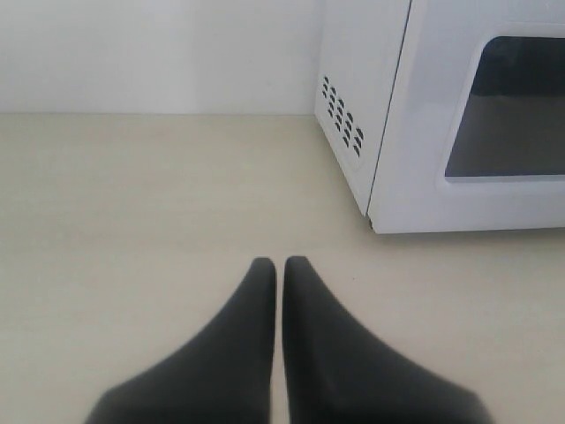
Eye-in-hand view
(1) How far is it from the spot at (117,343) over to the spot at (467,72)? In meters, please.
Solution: ~0.324 m.
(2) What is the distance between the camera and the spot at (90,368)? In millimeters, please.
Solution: ~294 mm.
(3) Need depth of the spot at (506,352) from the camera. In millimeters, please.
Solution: ~323 mm.
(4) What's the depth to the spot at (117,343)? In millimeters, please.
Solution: ~312 mm.
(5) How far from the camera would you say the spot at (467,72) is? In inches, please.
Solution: ~13.0 in.
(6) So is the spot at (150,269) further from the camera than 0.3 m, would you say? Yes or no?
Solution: Yes.
